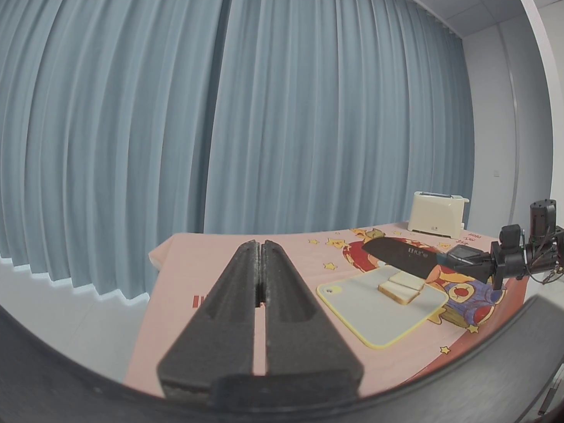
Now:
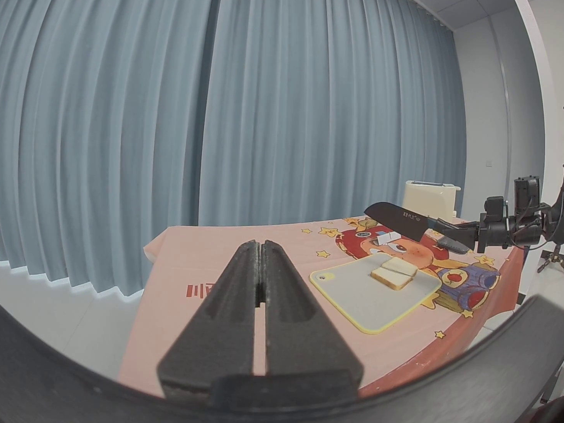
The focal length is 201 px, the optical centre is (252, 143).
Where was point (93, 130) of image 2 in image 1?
[101, 133]
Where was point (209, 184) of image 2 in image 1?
[216, 189]
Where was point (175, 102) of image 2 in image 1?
[183, 107]
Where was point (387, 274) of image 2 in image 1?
[394, 288]
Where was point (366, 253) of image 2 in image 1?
[374, 266]
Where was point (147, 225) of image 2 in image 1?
[153, 230]
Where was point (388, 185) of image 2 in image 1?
[395, 195]
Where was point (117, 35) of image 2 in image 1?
[127, 38]
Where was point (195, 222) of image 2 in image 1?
[201, 228]
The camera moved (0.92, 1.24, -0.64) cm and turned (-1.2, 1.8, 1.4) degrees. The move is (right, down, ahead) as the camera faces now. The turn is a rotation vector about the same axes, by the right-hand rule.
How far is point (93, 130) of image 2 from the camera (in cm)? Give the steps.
In image 1: (101, 133)
Lens distortion: too large to triangulate
Depth by eye: about 96.8 cm
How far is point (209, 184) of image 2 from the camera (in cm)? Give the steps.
In image 1: (216, 189)
Lens distortion: small
Without the rotation = (216, 189) rotated by (1.2, -1.8, -1.4) degrees = (211, 186)
Shift in x = 211 - 209 = 2 px, too small to triangulate
Depth by eye: about 109.3 cm
